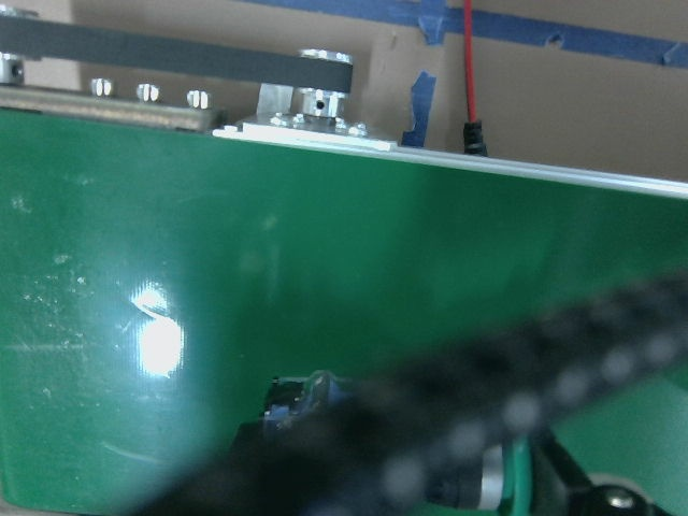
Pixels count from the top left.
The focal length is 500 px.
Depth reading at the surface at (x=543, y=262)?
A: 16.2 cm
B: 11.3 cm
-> A: 16.2 cm
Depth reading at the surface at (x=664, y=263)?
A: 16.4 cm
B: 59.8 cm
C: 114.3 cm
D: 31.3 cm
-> A: 16.4 cm
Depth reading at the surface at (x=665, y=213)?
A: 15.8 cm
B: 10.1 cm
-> A: 15.8 cm
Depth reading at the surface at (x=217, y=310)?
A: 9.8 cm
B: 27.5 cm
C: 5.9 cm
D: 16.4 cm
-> D: 16.4 cm
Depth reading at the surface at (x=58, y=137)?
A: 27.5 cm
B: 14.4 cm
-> B: 14.4 cm
